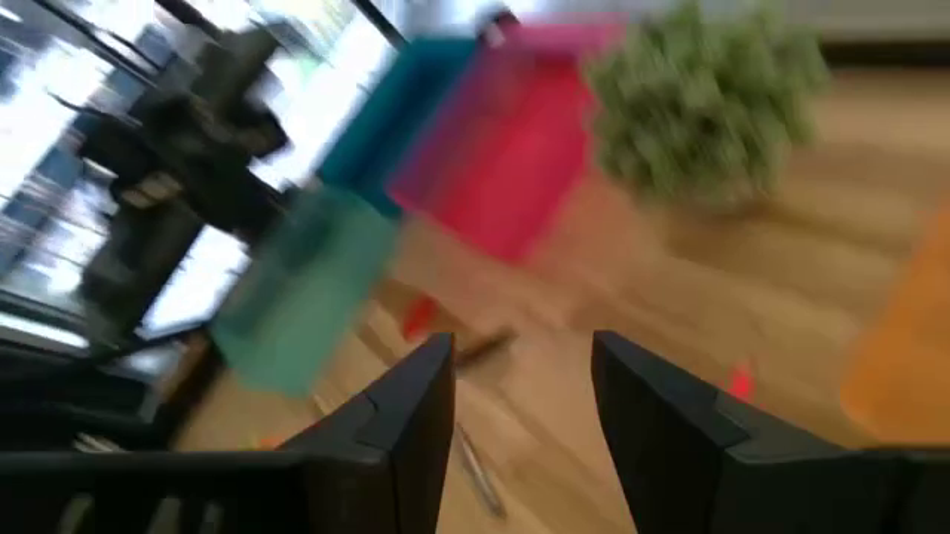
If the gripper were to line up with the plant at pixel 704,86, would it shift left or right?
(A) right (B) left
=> A
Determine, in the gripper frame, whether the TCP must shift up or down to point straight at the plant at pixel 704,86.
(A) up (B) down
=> A
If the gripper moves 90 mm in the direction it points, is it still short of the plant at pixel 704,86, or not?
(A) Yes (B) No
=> A
